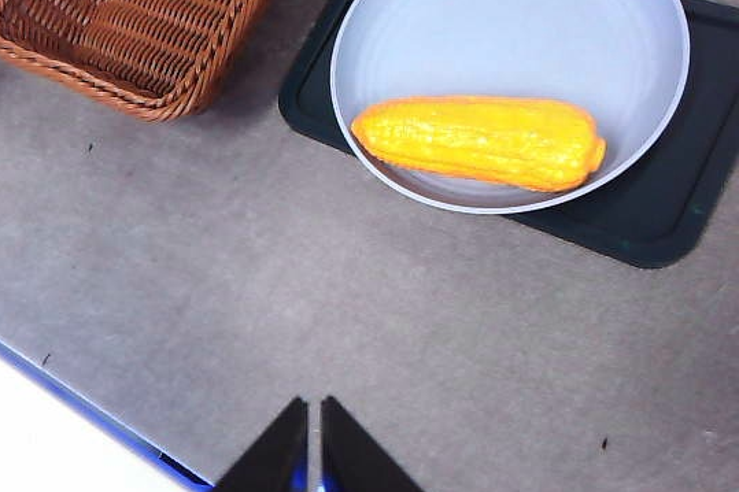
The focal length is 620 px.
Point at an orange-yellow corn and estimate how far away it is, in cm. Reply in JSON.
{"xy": [479, 140], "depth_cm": 33.0}
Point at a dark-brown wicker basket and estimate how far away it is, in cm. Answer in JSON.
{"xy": [135, 34], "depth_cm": 46.9}
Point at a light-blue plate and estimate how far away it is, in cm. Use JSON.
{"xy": [506, 7], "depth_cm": 39.6}
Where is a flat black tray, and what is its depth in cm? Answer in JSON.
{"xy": [671, 202], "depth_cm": 33.9}
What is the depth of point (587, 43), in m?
0.373
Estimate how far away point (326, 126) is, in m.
0.410
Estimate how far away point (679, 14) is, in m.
0.334
